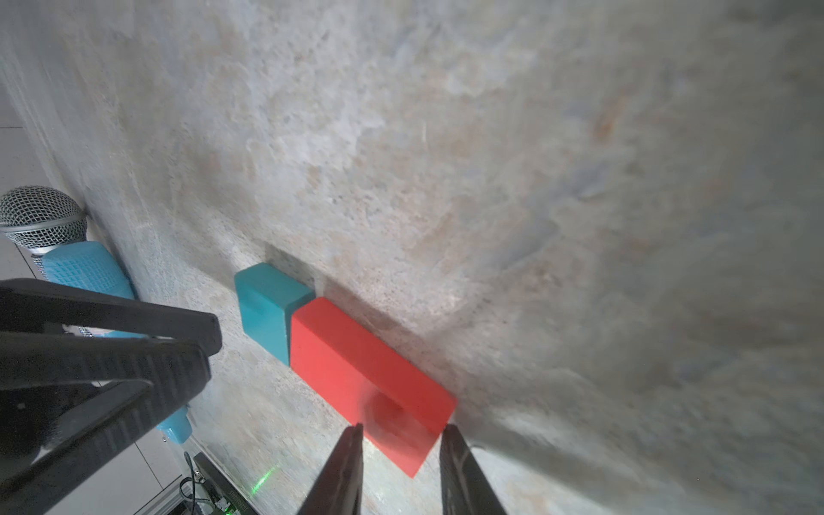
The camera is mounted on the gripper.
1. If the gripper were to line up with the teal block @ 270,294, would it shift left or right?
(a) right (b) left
b
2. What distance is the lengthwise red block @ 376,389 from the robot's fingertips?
1.8 cm
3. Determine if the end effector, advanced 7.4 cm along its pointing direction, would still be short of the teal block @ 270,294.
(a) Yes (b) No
b
